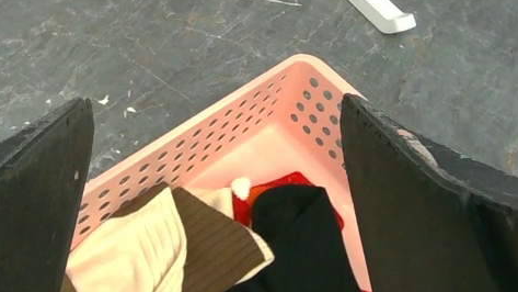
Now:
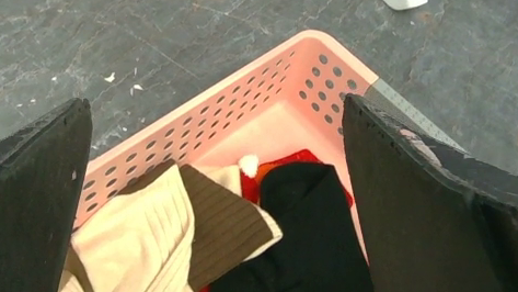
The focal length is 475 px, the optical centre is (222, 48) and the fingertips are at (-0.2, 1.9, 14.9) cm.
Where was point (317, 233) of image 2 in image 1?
[308, 256]
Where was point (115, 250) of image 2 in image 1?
[107, 274]
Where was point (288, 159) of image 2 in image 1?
[280, 182]
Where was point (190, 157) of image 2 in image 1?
[182, 180]
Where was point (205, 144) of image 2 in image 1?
[197, 166]
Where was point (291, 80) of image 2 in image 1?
[283, 103]
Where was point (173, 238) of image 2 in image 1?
[166, 261]
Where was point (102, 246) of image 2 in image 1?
[94, 269]
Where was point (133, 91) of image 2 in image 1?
[126, 114]
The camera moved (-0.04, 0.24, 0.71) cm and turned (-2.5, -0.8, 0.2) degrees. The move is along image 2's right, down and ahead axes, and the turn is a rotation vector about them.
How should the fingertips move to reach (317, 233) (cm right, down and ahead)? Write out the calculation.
In image 1: (308, 256)
Lens distortion: small
Without the rotation = (308, 256) rotated by (2.5, 0.8, -0.2) degrees = (314, 232)
Parallax in x = 314 - 317 = -3 px, too small to triangulate
Depth by eye ~ 32.7 cm
Right of the camera = (x - centre x) * depth / focal length = (317 - 222) * 32.7 / 475 = 6.5 cm
Down from the camera = (y - centre y) * depth / focal length = (233 - 48) * 32.7 / 475 = 12.7 cm
Offset = (right, down, depth) - fingertips = (6.5, 12.7, 32.7) - (-0.2, 1.9, 14.9) = (6.7, 10.8, 17.8) cm
Would the fingertips close on that exact spot? no
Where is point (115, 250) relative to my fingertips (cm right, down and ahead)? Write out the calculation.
In image 1: (107, 274)
Lens distortion: small
Without the rotation = (107, 274) rotated by (2.5, 0.8, -0.2) degrees = (117, 249)
Parallax in x = 117 - 115 = 2 px, too small to triangulate
Depth by eye ~ 30.3 cm
Right of the camera = (x - centre x) * depth / focal length = (115 - 222) * 30.3 / 475 = -6.8 cm
Down from the camera = (y - centre y) * depth / focal length = (250 - 48) * 30.3 / 475 = 12.9 cm
Offset = (right, down, depth) - fingertips = (-6.8, 12.9, 30.3) - (-0.2, 1.9, 14.9) = (-6.6, 11.0, 15.4) cm
Would the fingertips close on that exact spot? no
